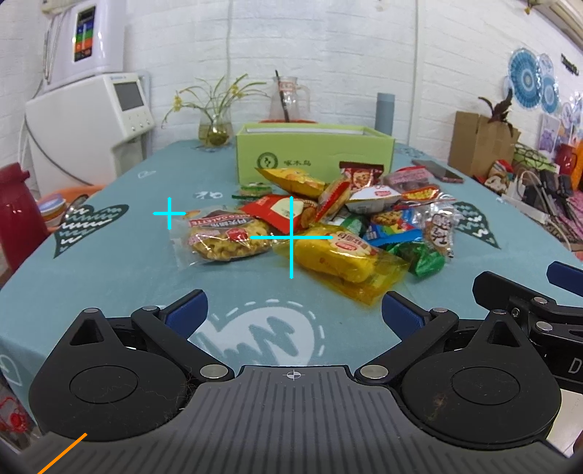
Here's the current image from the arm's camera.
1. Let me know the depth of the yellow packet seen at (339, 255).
23.5 centimetres.
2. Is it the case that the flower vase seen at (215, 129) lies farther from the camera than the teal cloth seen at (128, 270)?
Yes.
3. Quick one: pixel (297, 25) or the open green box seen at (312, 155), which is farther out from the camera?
Pixel (297, 25).
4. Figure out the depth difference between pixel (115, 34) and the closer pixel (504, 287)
43.7 centimetres.
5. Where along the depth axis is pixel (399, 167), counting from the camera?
63.5 centimetres.
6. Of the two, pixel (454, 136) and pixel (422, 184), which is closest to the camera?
Pixel (422, 184).
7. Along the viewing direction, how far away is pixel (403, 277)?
26.0 centimetres.
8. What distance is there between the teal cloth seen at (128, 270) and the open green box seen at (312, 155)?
34.1 centimetres.
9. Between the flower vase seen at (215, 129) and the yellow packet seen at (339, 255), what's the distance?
67.7 centimetres.
